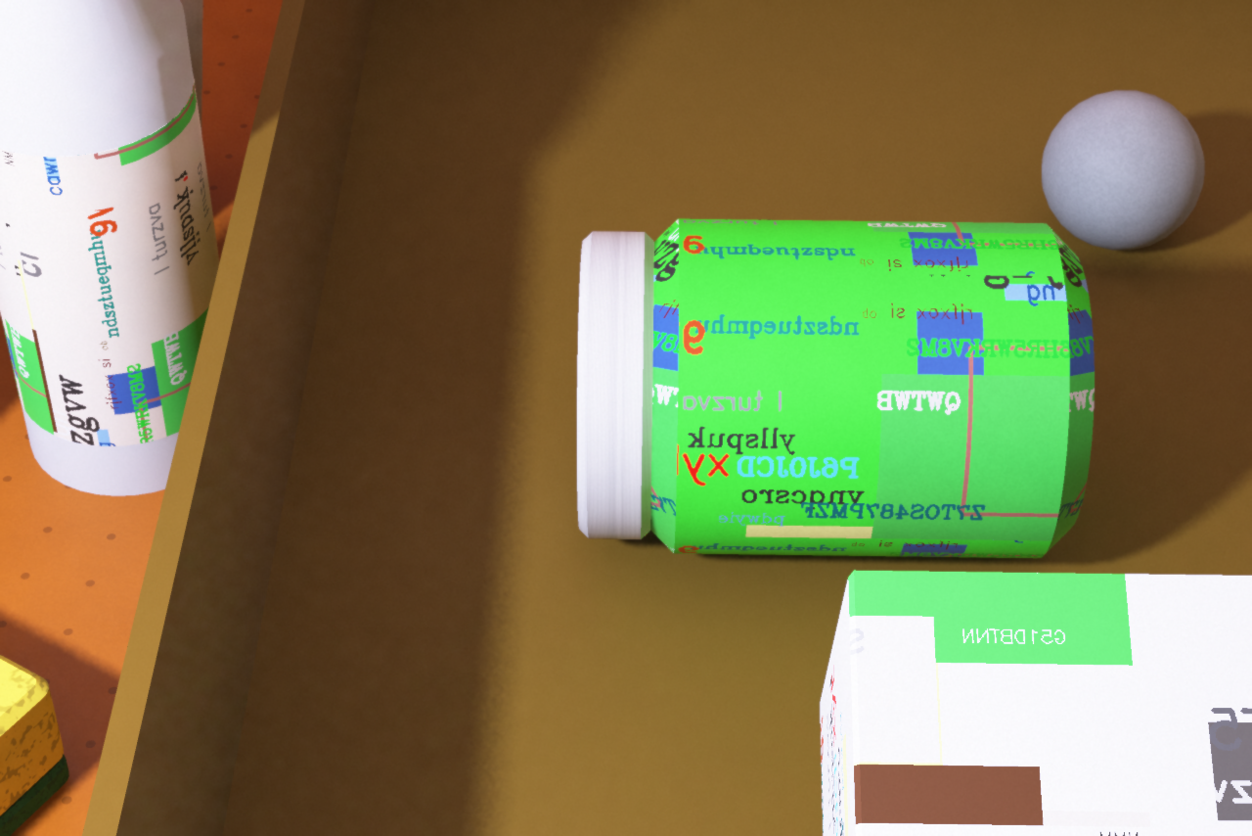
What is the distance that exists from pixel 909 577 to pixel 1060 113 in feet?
1.069

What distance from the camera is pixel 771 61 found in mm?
653

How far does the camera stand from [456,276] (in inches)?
22.75

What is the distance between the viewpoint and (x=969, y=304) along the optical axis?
0.460 m

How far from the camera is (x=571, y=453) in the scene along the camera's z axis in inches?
20.81

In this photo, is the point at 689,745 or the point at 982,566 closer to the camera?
the point at 689,745

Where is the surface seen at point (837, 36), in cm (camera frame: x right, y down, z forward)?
(6.1, -10.9, 66.3)

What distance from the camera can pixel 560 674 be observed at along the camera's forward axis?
47.7cm

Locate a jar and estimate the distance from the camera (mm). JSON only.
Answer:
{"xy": [834, 388], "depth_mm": 456}

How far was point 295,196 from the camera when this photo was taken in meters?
0.529

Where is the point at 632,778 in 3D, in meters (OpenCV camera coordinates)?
(0.001, 0.071, 0.457)

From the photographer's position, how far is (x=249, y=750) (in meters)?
0.462

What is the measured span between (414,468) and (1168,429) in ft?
0.571

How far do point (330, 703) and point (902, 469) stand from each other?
0.125 m

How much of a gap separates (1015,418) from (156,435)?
189 millimetres

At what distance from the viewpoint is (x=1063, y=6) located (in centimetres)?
67.6

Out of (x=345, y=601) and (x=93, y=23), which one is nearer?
(x=93, y=23)

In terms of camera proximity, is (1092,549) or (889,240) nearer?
(889,240)
